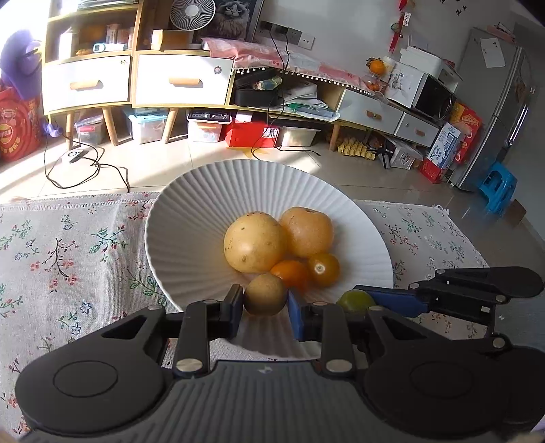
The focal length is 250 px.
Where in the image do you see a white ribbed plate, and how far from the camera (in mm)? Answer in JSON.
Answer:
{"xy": [191, 239], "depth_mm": 196}

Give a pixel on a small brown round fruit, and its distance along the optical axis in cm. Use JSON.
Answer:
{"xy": [266, 295], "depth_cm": 13.8}

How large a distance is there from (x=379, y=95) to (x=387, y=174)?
467mm

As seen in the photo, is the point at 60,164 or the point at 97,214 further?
the point at 60,164

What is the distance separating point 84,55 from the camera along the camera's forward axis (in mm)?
563

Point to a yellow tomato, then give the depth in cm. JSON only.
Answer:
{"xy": [324, 269], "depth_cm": 19.0}

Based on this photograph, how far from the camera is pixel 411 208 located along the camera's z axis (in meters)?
0.392

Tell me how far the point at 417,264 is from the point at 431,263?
35mm

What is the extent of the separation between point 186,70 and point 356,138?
1.045 m

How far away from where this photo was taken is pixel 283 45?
0.896 metres

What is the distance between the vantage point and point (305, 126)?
3.722 feet

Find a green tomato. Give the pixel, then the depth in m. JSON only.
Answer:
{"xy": [354, 300], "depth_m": 0.144}

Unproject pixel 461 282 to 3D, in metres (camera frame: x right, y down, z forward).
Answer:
(0.129, 0.032, 0.127)

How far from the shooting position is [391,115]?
1186 mm

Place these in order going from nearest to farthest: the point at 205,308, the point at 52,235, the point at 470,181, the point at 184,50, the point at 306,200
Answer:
1. the point at 205,308
2. the point at 52,235
3. the point at 306,200
4. the point at 184,50
5. the point at 470,181

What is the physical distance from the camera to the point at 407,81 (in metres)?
1.121

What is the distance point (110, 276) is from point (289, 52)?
3.645 feet

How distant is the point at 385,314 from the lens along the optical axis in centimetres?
8.6

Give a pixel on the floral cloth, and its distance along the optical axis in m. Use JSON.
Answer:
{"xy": [68, 245], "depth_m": 0.173}

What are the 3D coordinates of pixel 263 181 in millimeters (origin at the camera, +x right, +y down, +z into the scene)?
(-1, -55, 266)

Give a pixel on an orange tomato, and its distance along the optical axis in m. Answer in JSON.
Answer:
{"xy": [290, 273], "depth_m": 0.179}

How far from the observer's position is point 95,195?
0.741 feet

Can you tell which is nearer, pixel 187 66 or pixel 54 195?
pixel 54 195
